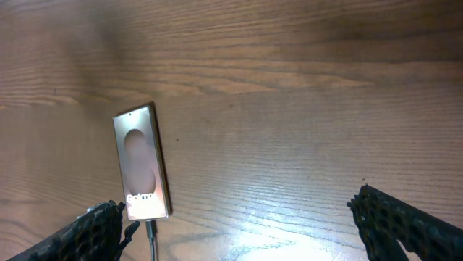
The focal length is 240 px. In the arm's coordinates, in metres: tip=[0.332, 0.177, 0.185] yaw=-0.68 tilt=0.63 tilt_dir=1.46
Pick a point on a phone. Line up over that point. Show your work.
Phone: at (135, 122)
Where the gripper would land: (290, 174)
Error right in the picture ≈ -0.222 m
Error up in the picture ≈ 0.066 m
Picture right, in the arm's axes = (cos(yaw), sin(yaw)) = (cos(-0.68), sin(-0.68)) = (0.778, -0.629)
Picture up, in the arm's axes = (-sin(yaw), cos(yaw)) = (0.629, 0.778)
Move = error right × picture right + error up × picture up = -0.222 × (0.778, -0.629) + 0.066 × (0.629, 0.778) = (-0.131, 0.191) m
Goal = tip + move = (0.332, 0.177) + (-0.131, 0.191) = (0.201, 0.368) m
Length of the move = √((-0.131)² + 0.191²) = 0.232 m
Lined up before moving (within 0.02 m)? 0.232 ≥ 0.02, so no
